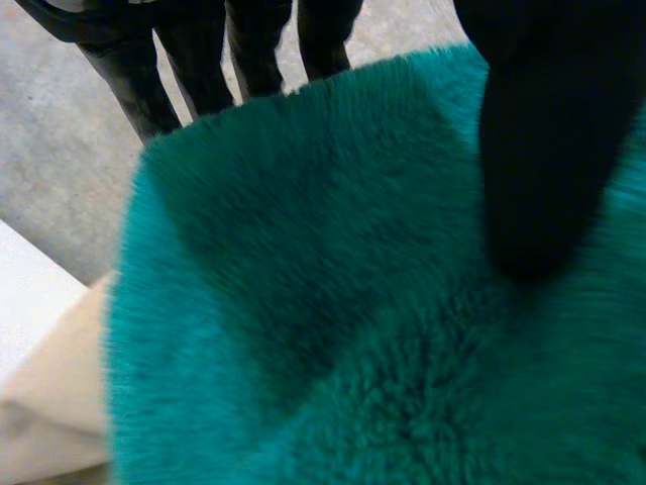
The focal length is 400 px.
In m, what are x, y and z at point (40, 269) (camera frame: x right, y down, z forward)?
(-0.302, 0.025, 0.419)

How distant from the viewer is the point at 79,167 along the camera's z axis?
17.52 inches

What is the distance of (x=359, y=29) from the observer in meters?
0.495

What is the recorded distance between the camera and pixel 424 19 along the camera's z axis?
1.686ft

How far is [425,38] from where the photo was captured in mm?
519

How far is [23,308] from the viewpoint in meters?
0.366

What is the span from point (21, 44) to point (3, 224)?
0.625 feet

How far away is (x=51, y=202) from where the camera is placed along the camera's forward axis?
1.458 feet

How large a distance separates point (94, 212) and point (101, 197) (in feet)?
0.064

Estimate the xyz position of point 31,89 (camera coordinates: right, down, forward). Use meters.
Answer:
(-0.314, -0.168, 0.422)

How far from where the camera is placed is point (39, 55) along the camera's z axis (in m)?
0.418

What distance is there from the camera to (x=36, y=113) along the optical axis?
426mm

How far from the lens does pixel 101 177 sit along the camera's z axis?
17.81 inches

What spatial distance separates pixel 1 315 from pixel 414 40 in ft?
1.792

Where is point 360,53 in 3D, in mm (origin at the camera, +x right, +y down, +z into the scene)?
(47, -245, 500)
